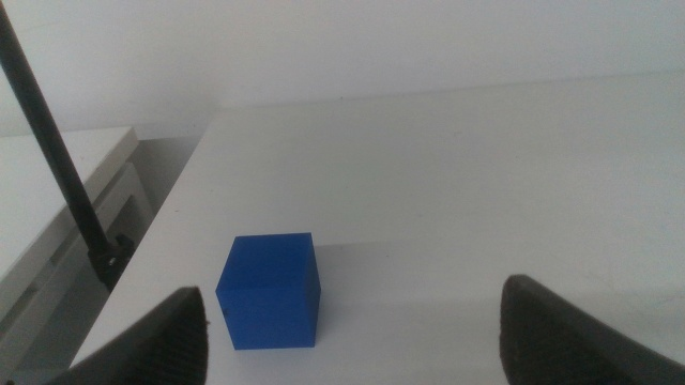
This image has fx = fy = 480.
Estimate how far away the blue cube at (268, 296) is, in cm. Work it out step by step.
Actual span ~ 6.4 cm
Endpoints: (265, 235), (271, 348)
Span in pixels = sqrt((271 - 265)**2 + (348 - 235)**2) = 113 px
Depth = focal length * actual span / span in pixels = 480 * 6.4 / 113 = 27.2 cm
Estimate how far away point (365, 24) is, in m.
0.558
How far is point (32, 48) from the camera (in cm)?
57.9
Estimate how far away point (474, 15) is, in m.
0.551
